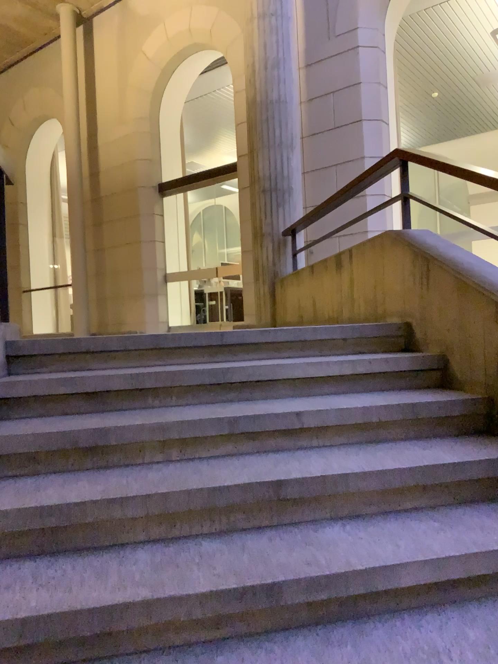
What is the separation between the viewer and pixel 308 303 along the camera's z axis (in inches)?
174

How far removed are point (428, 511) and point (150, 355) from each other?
136 centimetres

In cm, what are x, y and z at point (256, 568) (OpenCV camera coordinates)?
(2, 62, 142)

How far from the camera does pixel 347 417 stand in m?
2.11

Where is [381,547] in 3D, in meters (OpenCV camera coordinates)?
(0.36, 0.61, 1.51)

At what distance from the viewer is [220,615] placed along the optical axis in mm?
1373

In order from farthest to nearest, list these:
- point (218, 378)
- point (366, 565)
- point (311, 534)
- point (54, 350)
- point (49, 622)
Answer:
point (54, 350) > point (218, 378) > point (311, 534) > point (366, 565) > point (49, 622)

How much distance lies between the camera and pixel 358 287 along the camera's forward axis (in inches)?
137

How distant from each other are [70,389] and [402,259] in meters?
1.76

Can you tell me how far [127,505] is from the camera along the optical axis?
1638mm

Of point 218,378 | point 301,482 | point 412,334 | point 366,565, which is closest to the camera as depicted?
point 366,565

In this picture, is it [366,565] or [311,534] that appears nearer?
[366,565]

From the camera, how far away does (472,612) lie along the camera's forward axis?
1.44 meters

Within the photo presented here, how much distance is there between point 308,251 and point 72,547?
3.37 metres

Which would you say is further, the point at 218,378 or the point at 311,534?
the point at 218,378

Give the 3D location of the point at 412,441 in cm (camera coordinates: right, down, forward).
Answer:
(62, 44, 210)

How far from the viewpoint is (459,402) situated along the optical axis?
7.29 feet

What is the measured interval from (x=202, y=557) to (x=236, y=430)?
0.61 metres

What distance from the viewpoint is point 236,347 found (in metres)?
2.67

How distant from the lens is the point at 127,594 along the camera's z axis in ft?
4.35

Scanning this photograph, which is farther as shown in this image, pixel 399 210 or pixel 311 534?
pixel 399 210

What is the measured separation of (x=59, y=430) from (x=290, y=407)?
84 cm

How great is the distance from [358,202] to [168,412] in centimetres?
230
